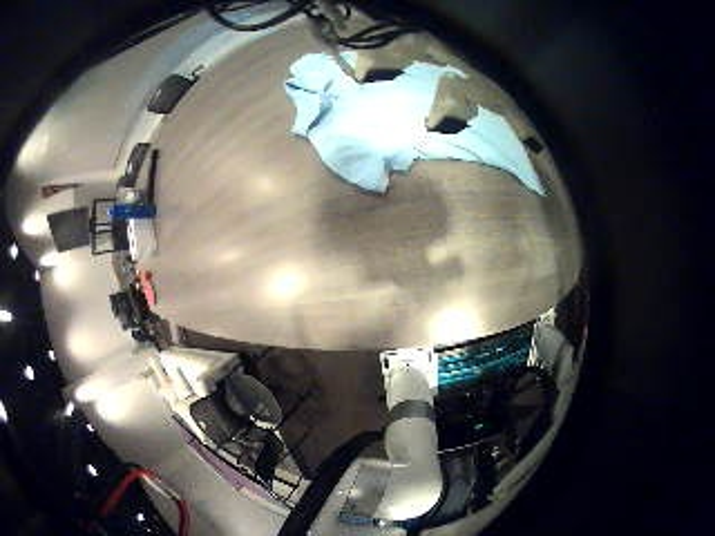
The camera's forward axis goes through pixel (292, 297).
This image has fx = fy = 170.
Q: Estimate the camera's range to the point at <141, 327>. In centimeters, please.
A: 328.7 cm
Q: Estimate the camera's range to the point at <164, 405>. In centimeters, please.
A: 267.9 cm
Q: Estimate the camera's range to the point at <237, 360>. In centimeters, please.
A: 162.3 cm
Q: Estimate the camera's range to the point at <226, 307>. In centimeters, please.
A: 45.7 cm
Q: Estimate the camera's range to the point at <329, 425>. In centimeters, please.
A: 144.4 cm
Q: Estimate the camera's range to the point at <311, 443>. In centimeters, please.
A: 167.0 cm
